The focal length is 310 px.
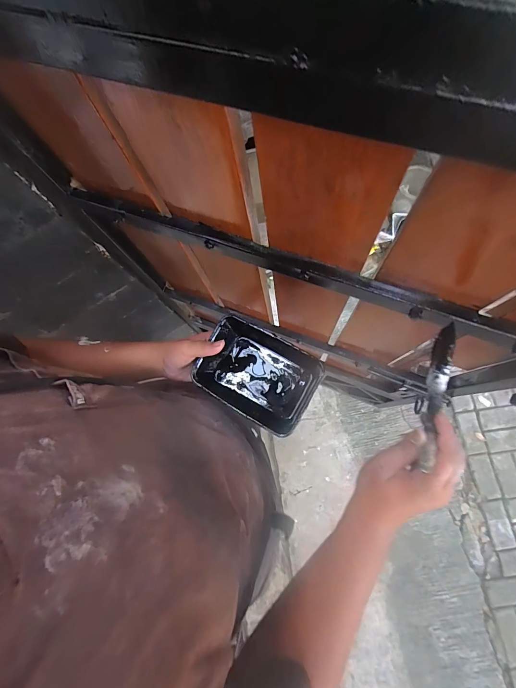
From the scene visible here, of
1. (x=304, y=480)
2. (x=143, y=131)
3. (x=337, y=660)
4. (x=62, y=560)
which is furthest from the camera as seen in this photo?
(x=304, y=480)

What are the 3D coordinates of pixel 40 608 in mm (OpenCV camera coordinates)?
(-103, 124, 144)

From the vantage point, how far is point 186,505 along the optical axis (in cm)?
24.7

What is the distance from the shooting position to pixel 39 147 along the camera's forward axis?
449 millimetres

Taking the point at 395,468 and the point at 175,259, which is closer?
the point at 395,468

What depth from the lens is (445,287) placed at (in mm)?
390

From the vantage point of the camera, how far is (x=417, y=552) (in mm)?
1428

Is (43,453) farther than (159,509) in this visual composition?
No

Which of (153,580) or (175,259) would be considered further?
(175,259)

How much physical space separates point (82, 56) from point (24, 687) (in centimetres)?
39.9

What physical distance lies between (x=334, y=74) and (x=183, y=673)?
36.1 cm

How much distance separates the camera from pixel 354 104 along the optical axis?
201 millimetres

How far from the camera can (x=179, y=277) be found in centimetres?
85.4

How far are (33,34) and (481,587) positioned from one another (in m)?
2.13

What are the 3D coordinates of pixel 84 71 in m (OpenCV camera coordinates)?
(-0.150, -0.236, 0.265)

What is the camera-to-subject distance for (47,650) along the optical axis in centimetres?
13.7

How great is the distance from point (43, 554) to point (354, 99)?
32.1 centimetres

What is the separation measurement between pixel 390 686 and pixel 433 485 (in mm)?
1681

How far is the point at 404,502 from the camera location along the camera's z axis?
1.058 feet

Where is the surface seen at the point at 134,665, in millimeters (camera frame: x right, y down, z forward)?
(-62, 162, 153)

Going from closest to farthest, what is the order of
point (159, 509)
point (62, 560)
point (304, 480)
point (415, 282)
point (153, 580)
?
1. point (62, 560)
2. point (153, 580)
3. point (159, 509)
4. point (415, 282)
5. point (304, 480)

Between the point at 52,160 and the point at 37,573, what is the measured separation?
55.2cm

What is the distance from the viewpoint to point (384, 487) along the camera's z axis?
0.33 m
